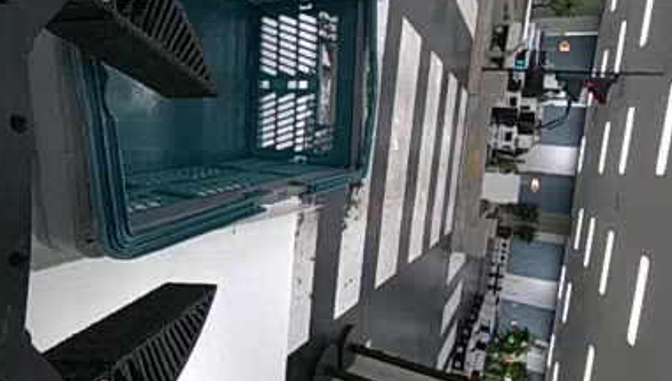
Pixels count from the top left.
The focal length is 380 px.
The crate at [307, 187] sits 33.5 cm from the camera.
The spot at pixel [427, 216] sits 458.0 cm from the camera.
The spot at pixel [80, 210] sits 17.7 cm from the camera.
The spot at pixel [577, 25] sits 1237.5 cm from the camera.
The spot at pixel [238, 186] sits 30.5 cm from the camera.
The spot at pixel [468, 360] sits 863.6 cm from the camera.
